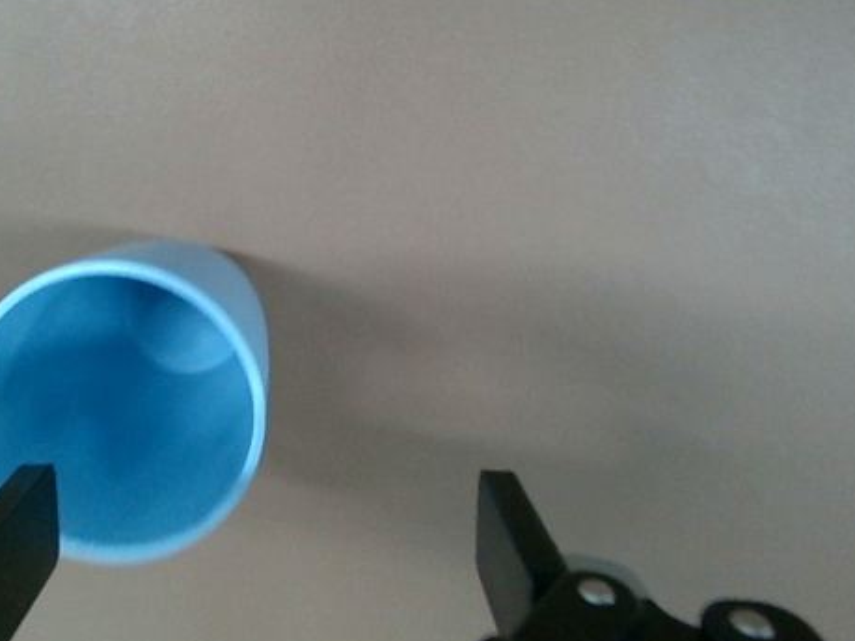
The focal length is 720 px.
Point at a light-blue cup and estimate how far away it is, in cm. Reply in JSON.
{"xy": [116, 371], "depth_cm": 26.5}
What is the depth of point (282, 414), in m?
0.288
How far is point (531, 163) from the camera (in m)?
0.275
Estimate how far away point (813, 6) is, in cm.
26.8
